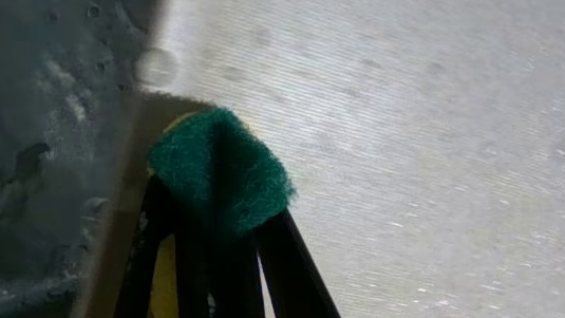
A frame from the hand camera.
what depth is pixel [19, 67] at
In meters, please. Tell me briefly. Pixel [19, 67] sits about 0.424 m away.
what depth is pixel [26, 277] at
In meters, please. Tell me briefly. Pixel [26, 277] sits about 0.433 m away.
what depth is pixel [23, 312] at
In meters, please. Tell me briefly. Pixel [23, 312] sits about 0.426 m away.
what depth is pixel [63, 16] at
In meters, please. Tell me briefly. Pixel [63, 16] sits about 0.449 m away.
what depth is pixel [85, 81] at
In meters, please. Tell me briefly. Pixel [85, 81] sits about 0.464 m away.
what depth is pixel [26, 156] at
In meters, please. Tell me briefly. Pixel [26, 156] sits about 0.431 m away.
